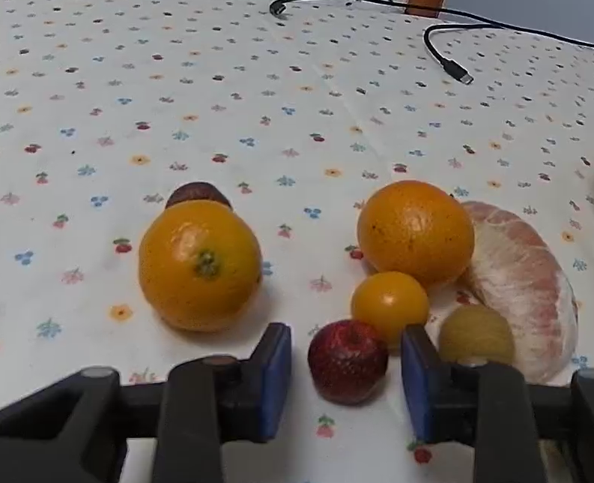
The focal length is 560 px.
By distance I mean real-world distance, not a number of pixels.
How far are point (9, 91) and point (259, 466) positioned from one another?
9.51 inches

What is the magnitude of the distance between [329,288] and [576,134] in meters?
0.259

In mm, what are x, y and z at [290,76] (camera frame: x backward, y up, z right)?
(-338, 103, -5)

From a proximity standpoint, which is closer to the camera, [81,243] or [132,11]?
[81,243]

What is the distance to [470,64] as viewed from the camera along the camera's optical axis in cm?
42.6

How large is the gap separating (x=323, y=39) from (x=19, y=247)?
29.2cm

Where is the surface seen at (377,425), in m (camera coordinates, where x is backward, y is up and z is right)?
(-0.160, -0.055, 0.023)

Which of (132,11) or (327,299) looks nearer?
(327,299)

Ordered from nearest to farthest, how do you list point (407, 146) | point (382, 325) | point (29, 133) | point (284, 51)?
1. point (382, 325)
2. point (29, 133)
3. point (407, 146)
4. point (284, 51)

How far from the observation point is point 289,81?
330mm

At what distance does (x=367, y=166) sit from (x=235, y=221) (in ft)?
0.389

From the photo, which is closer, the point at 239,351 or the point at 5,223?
the point at 239,351

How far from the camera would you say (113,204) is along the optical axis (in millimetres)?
217

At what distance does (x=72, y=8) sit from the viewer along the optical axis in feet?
1.243

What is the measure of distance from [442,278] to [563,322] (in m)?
0.048

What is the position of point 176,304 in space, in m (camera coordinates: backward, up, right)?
(-0.159, -0.018, -0.035)

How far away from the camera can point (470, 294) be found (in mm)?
210

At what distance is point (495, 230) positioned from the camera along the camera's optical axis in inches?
8.51

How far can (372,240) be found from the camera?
19.0 cm

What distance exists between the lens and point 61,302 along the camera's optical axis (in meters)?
0.173

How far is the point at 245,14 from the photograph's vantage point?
41.9cm

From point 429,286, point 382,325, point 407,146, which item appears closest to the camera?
point 382,325

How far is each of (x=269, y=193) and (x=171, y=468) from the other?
179mm
